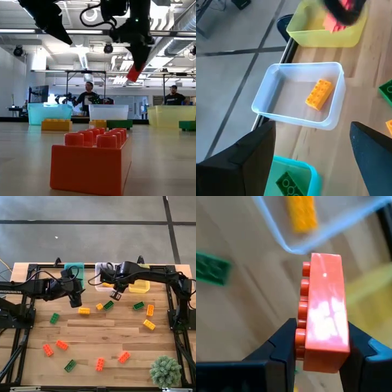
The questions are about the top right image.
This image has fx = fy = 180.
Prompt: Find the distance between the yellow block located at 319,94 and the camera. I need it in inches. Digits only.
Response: 15

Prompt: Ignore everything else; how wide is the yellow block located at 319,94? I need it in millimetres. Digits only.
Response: 38

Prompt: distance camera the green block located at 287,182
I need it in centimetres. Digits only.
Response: 33

